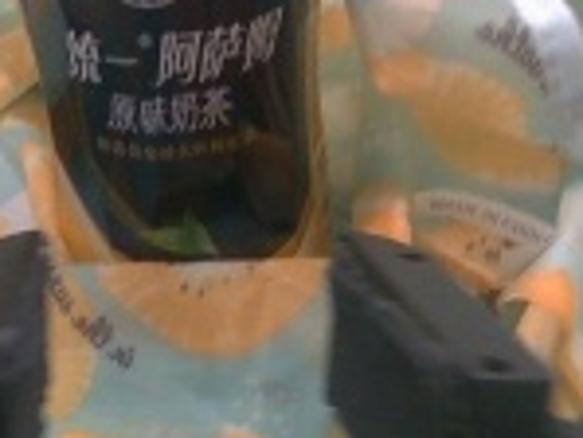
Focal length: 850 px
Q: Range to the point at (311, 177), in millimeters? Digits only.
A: 168
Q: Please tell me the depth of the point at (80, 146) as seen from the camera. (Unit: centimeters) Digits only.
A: 14.8
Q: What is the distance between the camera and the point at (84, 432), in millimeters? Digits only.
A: 147
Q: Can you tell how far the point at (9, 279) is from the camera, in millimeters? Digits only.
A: 92
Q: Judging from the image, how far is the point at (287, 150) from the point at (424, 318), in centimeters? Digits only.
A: 7.3
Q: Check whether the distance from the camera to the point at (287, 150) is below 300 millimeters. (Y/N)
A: Y
